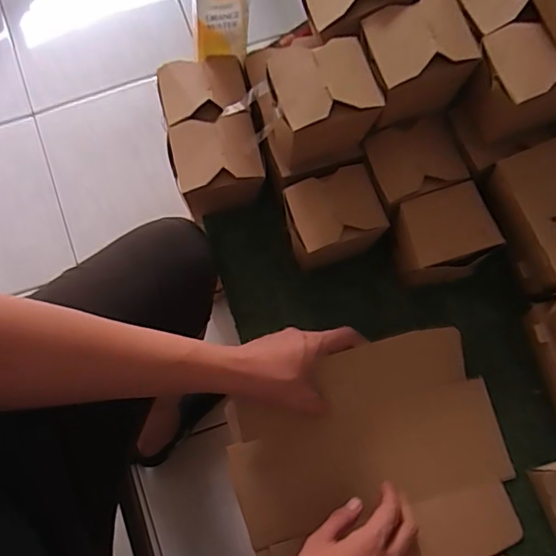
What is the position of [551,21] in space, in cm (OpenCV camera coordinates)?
(24.9, -22.5, 55.8)

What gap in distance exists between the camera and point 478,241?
60.2cm

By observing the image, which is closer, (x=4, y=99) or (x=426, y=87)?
(x=426, y=87)

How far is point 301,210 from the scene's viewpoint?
0.618 m

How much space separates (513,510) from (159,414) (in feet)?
1.735

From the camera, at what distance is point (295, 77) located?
569 mm

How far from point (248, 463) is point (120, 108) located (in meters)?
1.000

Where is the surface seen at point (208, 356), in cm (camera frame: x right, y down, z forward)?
(-6.3, 7.4, 45.8)

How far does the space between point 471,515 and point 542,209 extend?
0.342 m

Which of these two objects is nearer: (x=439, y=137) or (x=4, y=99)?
(x=439, y=137)

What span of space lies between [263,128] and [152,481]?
0.724m

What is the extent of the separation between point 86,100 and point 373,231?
0.949 m

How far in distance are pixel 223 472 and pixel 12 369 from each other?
701mm

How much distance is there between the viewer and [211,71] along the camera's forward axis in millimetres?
662

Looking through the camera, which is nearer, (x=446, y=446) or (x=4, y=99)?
(x=446, y=446)

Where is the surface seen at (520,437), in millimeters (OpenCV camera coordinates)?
(285, 194, 616)

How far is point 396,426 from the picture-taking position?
61.1 centimetres

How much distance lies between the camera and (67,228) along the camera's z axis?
1161 millimetres

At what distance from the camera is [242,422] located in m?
0.581

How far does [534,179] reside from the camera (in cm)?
60.5

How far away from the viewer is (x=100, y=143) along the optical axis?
1.257 meters
